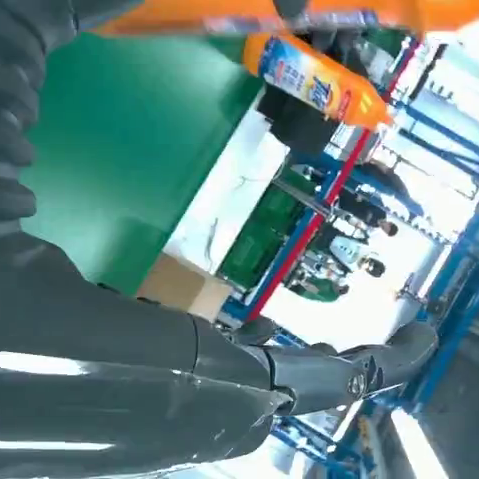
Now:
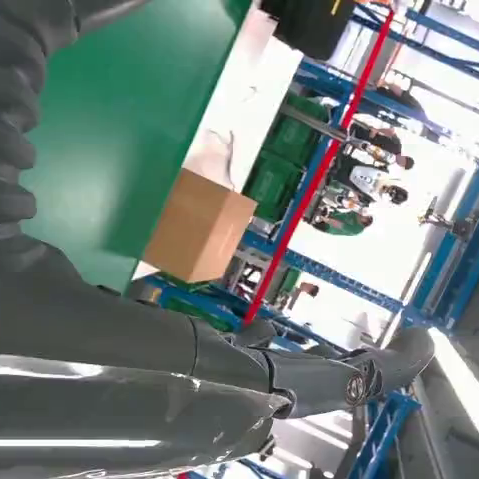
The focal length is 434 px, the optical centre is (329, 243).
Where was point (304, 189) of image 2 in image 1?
[283, 257]
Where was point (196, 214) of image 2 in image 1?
[169, 300]
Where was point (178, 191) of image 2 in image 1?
[154, 275]
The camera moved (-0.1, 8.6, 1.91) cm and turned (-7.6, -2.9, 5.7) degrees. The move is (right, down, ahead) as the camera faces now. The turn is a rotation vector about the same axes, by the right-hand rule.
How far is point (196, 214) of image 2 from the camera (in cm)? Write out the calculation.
In image 1: (169, 300)
Lens distortion: small
Corrected for the turn = (169, 300) rotated by (7.6, 2.9, -5.7) degrees = (198, 256)
Disparity in y = 256 - 214 = 42 px
Pixels from centre = 256 - 243 = 13 px
Depth = (focal length · move down - pixels from centre · move ahead) / disparity = (434 · 8.6 - 13 · 1.91) / 42 = (3732.4 - 24.83) / 42 = 3707.57 / 42 = 88.3 cm
